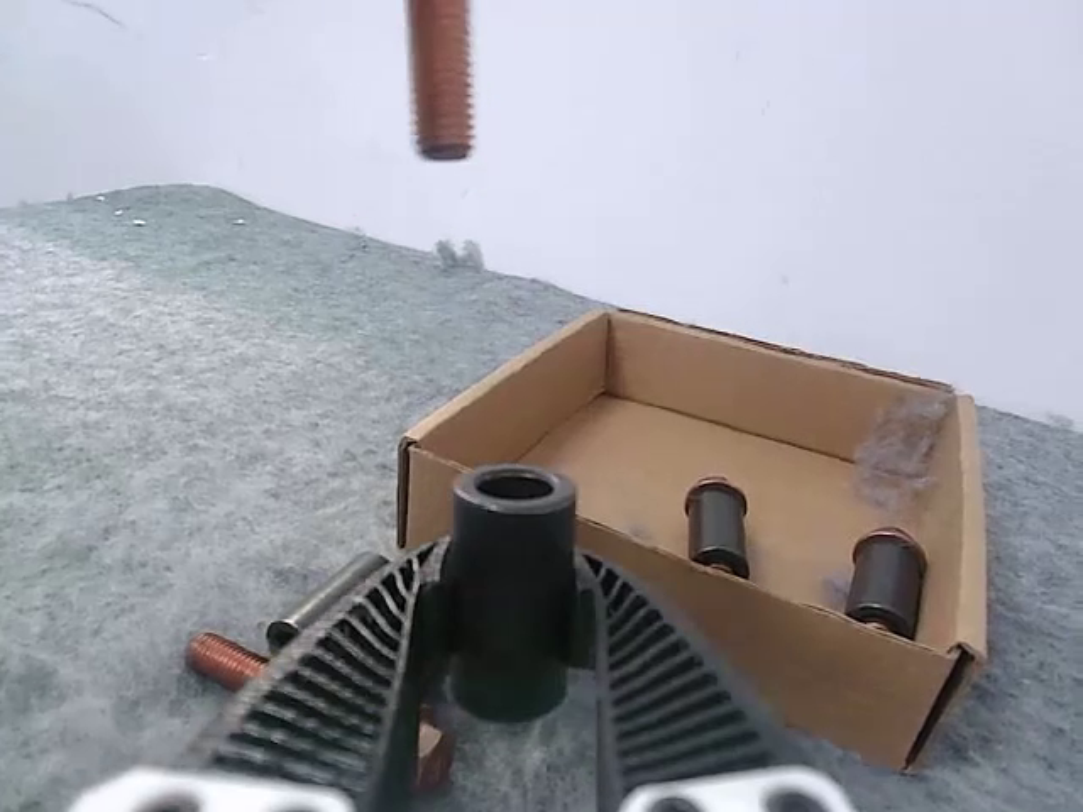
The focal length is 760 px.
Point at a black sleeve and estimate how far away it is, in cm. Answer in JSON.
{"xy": [511, 611], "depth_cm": 11.3}
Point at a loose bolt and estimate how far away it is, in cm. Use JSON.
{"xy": [222, 658], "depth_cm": 19.6}
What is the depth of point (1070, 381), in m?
0.394
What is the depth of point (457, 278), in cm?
51.3
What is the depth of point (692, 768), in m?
0.082
